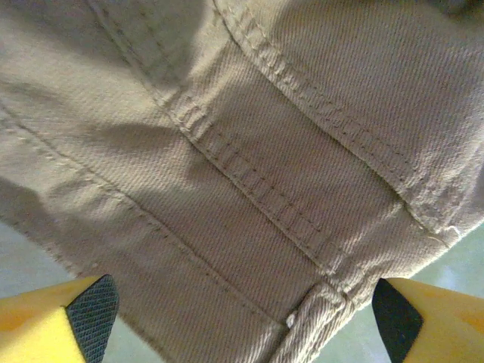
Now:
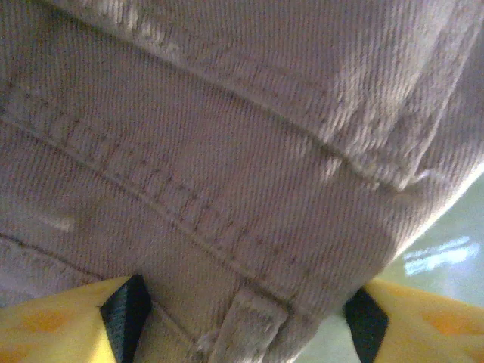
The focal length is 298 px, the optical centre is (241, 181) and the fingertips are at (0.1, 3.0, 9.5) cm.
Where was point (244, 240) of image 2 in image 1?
[327, 245]
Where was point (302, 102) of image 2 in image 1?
[391, 164]
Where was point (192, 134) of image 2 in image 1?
[296, 159]
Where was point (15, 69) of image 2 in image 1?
[191, 76]
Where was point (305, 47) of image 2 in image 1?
[399, 128]
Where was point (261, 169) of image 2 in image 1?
[347, 197]
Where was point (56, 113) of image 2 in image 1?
[200, 116]
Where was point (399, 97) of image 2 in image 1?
[450, 176]
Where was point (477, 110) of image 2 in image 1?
[480, 193]
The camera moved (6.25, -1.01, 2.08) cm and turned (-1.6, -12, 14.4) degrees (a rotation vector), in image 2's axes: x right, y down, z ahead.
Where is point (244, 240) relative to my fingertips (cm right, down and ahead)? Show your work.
Match in image 1: (327, 245)
Lens distortion: small
Without the rotation = (327, 245) rotated by (1.6, 12, -14.4) degrees = (413, 208)
Shift in x = 413 - 244 = 169 px
Pixels from centre = 413 - 241 = 172 px
Depth = (focal length × move right - pixels from centre × move ahead) / shift = (298 × 6.25 - 172 × 2.08) / 169 = (1862.5 - 357.76) / 169 = 1504.74 / 169 = 8.9 cm
Right of the camera = (x - centre x) × depth / focal length = (244 - 241) × 8.9 / 298 = 0.1 cm
Down from the camera = (y - centre y) × depth / focal length = (240 - 181) × 8.9 / 298 = 1.8 cm
From the fingertips = (right, down, depth) - fingertips = (0.1, 1.8, 8.9) - (0.1, 3.0, 9.5) = (0.0, -1.2, -0.6) cm
Would closing now pinch that exact spot? maybe
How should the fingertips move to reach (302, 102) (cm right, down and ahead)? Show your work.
Match in image 1: (391, 164)
Lens distortion: small
Without the rotation = (391, 164) rotated by (1.6, 12, -14.4) degrees = (468, 102)
Shift in x = 468 - 302 = 166 px
Pixels from centre = 468 - 241 = 227 px
Depth = (focal length × move right - pixels from centre × move ahead) / shift = (298 × 6.25 - 227 × 2.08) / 166 = (1862.5 - 472.16) / 166 = 1390.34 / 166 = 8.4 cm
Right of the camera = (x - centre x) × depth / focal length = (302 - 241) × 8.4 / 298 = 1.7 cm
Down from the camera = (y - centre y) × depth / focal length = (102 - 181) × 8.4 / 298 = -2.2 cm
From the fingertips = (right, down, depth) - fingertips = (1.7, -2.2, 8.4) - (0.1, 3.0, 9.5) = (1.6, -5.2, -1.1) cm
Would closing now pinch that exact spot? no
